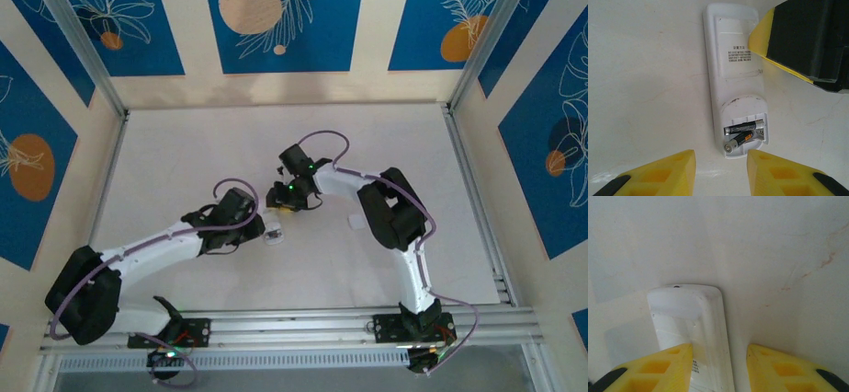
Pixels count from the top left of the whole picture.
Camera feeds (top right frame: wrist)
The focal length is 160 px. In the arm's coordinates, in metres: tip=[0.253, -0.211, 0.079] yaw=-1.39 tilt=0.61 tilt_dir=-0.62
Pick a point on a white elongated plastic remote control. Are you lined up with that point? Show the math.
White elongated plastic remote control: at (735, 73)
Going straight down, the gripper lands at: (691, 133)
Gap right in the image ≈ 0.036 m
Gap up in the image ≈ 0.054 m
Image right, in the arm's axes = (cos(yaw), sin(yaw)) = (cos(-1.39), sin(-1.39)) = (0.180, -0.984)
Image up, in the arm's axes = (-sin(yaw), cos(yaw)) = (0.984, 0.180)
Move = gap right × image right + gap up × image up = 0.036 × (0.180, -0.984) + 0.054 × (0.984, 0.180) = (0.060, -0.026) m
Goal = tip + move = (0.253, -0.211) + (0.060, -0.026) = (0.313, -0.237) m
Length of the move = √(0.060² + (-0.026)²) = 0.065 m
Lined up (within 0.02 m)? 0.065 ≥ 0.02, so no
